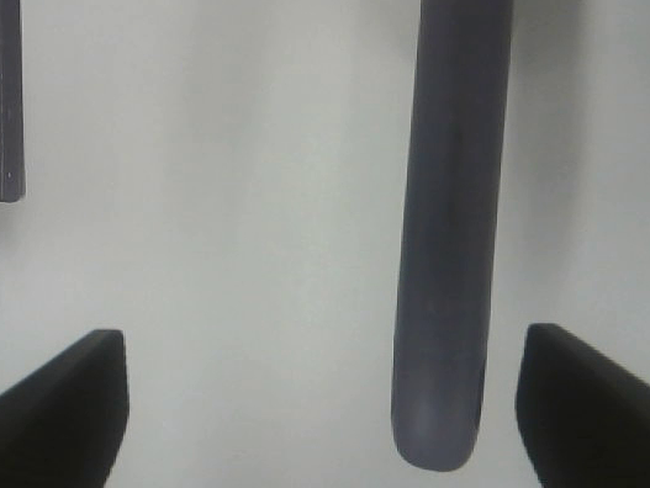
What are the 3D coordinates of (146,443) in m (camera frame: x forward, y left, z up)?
(0.385, 0.109, -0.121)

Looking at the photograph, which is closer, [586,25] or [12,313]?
[586,25]

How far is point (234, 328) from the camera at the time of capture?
35.4cm

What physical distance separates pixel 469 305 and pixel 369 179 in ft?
0.482

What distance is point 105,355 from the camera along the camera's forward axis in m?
0.108

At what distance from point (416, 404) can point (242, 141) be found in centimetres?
19.0

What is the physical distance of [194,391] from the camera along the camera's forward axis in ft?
1.211

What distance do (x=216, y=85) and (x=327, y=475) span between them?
0.739 ft

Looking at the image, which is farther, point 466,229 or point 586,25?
point 586,25

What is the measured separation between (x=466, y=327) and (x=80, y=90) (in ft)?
0.882

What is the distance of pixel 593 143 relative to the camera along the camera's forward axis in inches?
11.28

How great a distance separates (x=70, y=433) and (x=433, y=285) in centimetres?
11.0

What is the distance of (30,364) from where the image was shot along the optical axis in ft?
1.300

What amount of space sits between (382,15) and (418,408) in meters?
0.196

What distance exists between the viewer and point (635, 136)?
282 millimetres

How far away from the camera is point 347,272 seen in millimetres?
330

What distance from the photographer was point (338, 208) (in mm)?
323

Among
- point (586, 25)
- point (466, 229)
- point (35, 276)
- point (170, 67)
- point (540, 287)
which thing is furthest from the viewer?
point (35, 276)

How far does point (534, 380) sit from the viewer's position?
0.114 meters

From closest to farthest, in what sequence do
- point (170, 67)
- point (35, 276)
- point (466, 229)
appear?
1. point (466, 229)
2. point (170, 67)
3. point (35, 276)

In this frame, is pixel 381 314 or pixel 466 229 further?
pixel 381 314

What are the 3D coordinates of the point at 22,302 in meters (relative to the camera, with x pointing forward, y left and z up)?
(0.388, 0.188, -0.036)

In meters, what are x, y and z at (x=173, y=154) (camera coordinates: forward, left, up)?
(0.341, 0.084, 0.050)
